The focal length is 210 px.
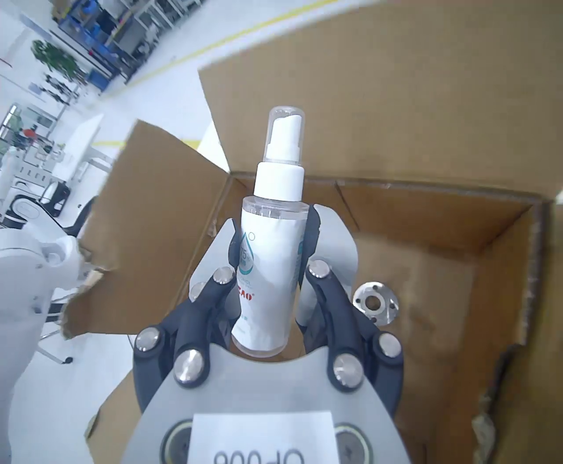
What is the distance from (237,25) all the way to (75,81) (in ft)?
16.37

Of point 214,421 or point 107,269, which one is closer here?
point 214,421

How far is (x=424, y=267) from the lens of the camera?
10.42 inches

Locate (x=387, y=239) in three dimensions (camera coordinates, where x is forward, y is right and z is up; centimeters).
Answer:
(30.0, 16.4, -2.0)

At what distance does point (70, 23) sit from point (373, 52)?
6807 millimetres

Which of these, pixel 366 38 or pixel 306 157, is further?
pixel 306 157

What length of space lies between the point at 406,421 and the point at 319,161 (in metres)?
0.30

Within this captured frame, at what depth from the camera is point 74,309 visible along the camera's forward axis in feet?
0.61

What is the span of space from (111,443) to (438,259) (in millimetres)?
399

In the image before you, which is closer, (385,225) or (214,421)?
(214,421)

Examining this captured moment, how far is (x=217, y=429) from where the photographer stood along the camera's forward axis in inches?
1.96

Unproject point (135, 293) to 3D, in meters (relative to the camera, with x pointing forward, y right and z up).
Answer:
(0.227, -0.150, -0.074)

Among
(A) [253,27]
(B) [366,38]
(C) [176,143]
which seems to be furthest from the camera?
(A) [253,27]

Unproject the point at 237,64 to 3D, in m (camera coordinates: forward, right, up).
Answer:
(0.190, -0.033, 0.149)

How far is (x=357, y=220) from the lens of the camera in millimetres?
283

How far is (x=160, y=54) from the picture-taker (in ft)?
11.77

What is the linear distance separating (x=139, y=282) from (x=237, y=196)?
0.516 feet

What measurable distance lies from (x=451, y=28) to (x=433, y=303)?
0.885ft

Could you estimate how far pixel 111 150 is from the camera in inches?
117.49

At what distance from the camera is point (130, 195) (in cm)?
21.3

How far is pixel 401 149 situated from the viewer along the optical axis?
0.503ft

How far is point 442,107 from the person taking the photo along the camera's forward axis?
0.13 meters

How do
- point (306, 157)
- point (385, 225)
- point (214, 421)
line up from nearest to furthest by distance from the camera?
point (214, 421)
point (306, 157)
point (385, 225)
